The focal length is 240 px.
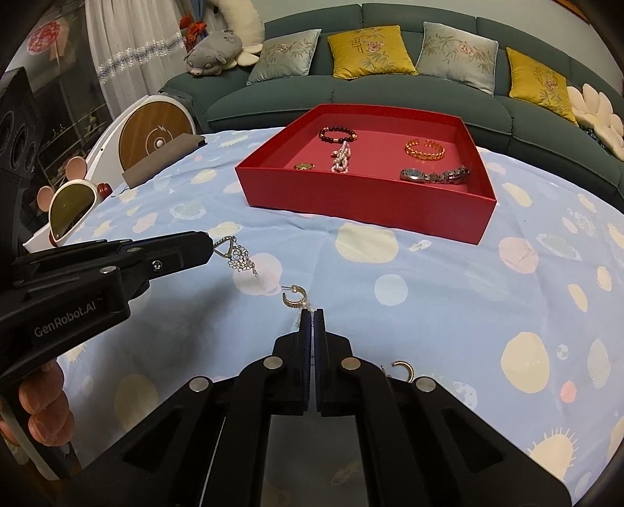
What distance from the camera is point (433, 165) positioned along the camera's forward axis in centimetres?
26.9

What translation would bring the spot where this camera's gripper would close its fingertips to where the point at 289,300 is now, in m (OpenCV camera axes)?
(-0.018, -0.003, 0.041)

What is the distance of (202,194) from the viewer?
29.9 centimetres

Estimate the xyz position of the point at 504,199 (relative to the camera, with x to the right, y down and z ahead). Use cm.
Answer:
(22.5, -6.2, 20.9)

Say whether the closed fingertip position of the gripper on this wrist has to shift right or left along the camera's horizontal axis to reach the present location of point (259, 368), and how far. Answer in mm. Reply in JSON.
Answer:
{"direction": "left", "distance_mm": 19}

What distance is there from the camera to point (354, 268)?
0.180 meters

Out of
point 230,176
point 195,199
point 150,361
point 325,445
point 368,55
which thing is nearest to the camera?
point 325,445

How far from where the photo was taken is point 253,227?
0.759 feet

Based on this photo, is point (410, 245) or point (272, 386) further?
point (410, 245)

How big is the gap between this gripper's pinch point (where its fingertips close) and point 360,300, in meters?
0.046

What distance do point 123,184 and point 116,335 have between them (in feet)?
1.522

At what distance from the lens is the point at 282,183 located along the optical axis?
213 mm

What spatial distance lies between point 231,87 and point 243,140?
1.082 m

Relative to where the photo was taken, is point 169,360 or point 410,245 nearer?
point 169,360

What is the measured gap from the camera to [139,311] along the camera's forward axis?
0.586 feet

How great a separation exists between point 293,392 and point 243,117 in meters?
1.160

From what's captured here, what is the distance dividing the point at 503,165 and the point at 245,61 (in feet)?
4.979

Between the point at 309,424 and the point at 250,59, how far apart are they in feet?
5.513

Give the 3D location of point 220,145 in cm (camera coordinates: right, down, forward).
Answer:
(-18.5, -21.7, 42.5)

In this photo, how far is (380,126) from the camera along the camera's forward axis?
0.345 meters

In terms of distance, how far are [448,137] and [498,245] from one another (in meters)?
0.227

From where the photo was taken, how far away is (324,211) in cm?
21.9

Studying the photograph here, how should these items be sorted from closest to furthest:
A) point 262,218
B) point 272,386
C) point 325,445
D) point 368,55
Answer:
point 272,386
point 325,445
point 262,218
point 368,55

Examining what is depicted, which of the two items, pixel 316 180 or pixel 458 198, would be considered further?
pixel 316 180

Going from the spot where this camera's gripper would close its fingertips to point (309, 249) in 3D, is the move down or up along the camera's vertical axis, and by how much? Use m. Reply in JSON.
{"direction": "up", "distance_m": 0.040}

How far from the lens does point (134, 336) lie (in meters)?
0.160

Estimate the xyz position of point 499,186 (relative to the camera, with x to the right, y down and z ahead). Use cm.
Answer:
(23.5, -8.4, 22.5)
